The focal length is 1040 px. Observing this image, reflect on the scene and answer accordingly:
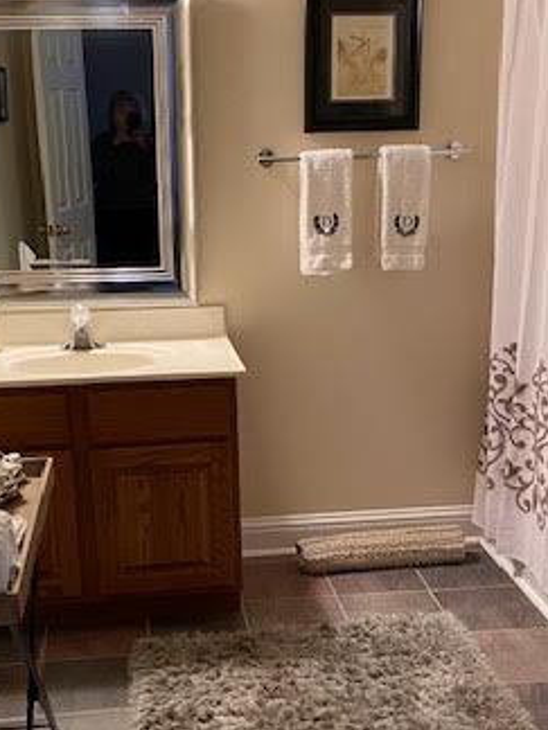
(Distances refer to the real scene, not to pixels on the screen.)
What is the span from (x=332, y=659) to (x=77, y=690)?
0.72m

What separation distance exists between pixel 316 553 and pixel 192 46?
169cm

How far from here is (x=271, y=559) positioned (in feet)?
12.0

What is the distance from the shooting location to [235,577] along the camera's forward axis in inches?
124

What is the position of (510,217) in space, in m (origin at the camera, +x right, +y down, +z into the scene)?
(0.72, -0.44, 3.25)

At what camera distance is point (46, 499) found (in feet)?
7.52

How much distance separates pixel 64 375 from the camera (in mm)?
3078

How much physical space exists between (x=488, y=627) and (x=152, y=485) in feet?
3.63

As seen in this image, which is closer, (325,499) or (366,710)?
(366,710)

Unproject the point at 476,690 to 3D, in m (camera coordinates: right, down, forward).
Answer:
(0.54, 0.86, 2.72)

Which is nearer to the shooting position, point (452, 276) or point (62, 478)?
point (62, 478)

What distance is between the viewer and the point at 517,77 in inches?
126

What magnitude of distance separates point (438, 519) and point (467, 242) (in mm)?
991

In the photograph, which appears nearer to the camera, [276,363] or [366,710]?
[366,710]

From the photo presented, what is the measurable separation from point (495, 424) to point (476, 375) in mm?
290

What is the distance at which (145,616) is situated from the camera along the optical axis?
3.21 meters

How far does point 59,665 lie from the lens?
2926 mm

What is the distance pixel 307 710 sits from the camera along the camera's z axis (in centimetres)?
262

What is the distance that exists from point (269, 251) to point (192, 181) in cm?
34

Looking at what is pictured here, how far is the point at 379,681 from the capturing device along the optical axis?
2.77 metres

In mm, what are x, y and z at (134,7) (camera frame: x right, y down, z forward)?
(-424, -1072, 3219)
